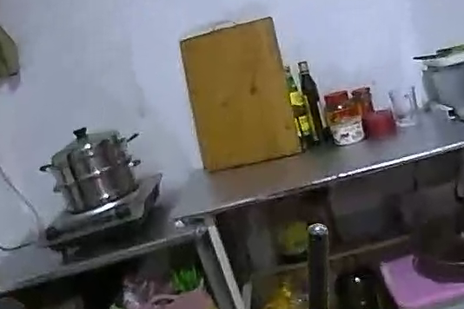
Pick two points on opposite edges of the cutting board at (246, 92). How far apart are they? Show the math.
True size ~ 31.9 cm
Edge pixels: (190, 104), (286, 84)
Apparent size = sqrt((286 - 190)**2 + (104 - 84)**2) = 98 px
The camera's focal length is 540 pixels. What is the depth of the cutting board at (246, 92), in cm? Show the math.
Depth = focal length * true size / apparent size = 540 * 31.9 / 98 = 175.8 cm
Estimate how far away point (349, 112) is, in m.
1.674
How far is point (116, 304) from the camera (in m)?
1.478
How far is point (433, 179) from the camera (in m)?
1.716
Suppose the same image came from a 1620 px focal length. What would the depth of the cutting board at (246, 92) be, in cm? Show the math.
Depth = focal length * true size / apparent size = 1620 * 31.9 / 98 = 527.3 cm
